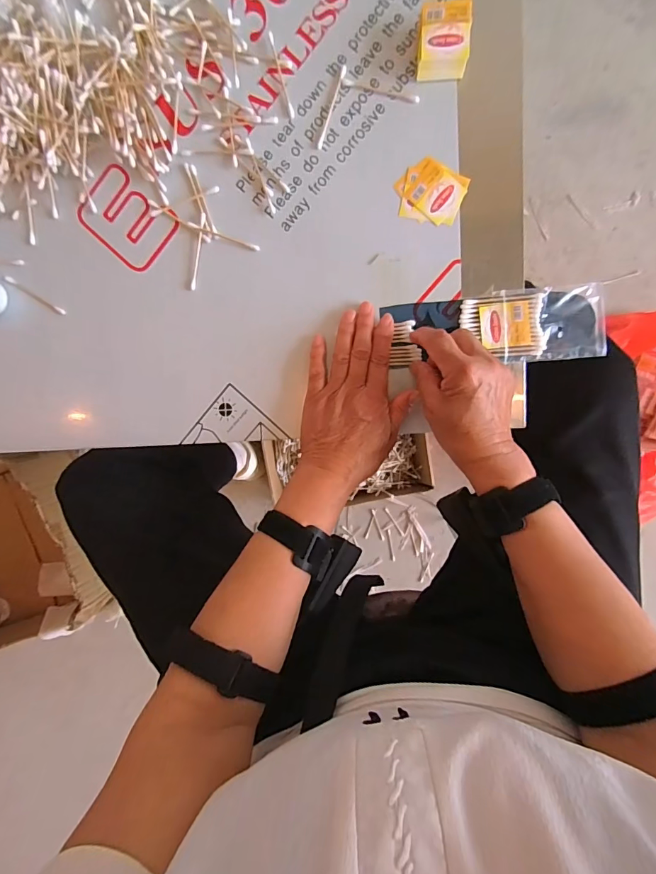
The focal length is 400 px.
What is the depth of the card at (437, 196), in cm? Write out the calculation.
Opposite edges: (398, 182), (460, 209)
Real span ≈ 6.3 cm
Span in pixels = sqrt((460 - 398)^2 + (209 - 182)^2) = 68 px
Distance from the camera = focal length * real span / span in pixels = 400 * 6.3 / 68 = 37.1 cm
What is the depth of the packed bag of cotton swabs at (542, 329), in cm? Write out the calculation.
Opposite edges: (459, 326), (604, 316)
Real span ≈ 13.6 cm
Span in pixels = sqrt((604 - 459)^2 + (326 - 316)^2) = 145 px
Distance from the camera = focal length * real span / span in pixels = 400 * 13.6 / 145 = 37.5 cm
